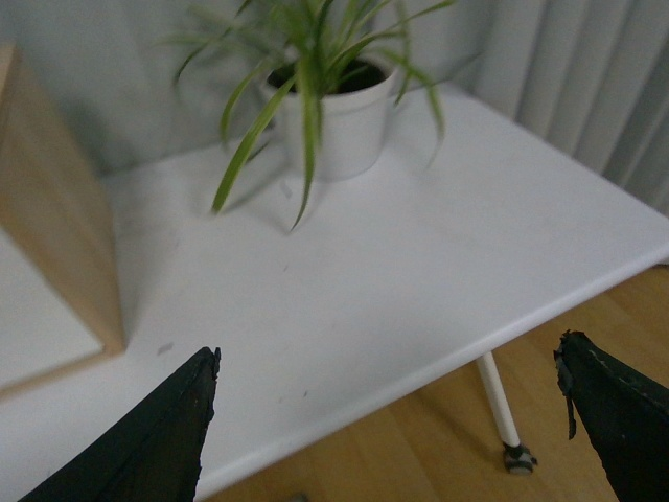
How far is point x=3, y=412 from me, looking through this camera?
Roughly 36.3 centimetres from the viewpoint.

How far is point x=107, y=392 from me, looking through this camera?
Roughly 37.3 centimetres from the viewpoint.

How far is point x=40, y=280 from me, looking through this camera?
Roughly 32.1 centimetres from the viewpoint.

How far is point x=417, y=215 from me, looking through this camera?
Roughly 52.5 centimetres from the viewpoint.

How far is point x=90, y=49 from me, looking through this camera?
Roughly 47.7 centimetres from the viewpoint.

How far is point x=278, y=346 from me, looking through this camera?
Roughly 40.3 centimetres from the viewpoint.

